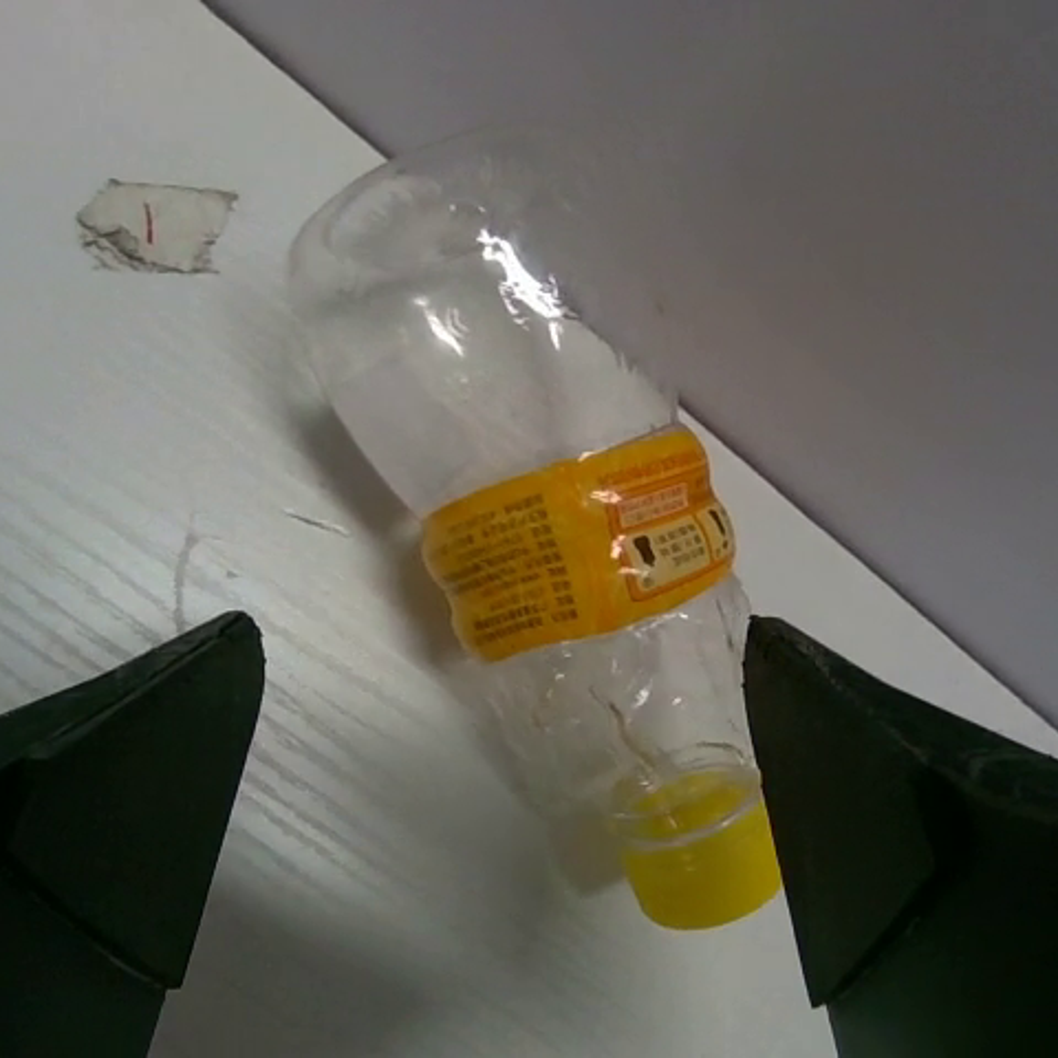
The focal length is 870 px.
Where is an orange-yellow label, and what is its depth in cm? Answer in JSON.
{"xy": [587, 545], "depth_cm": 13.8}
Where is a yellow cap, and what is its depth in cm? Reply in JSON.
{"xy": [702, 858], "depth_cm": 15.5}
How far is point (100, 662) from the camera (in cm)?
15.5
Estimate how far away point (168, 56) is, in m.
0.18
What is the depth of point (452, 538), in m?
0.15
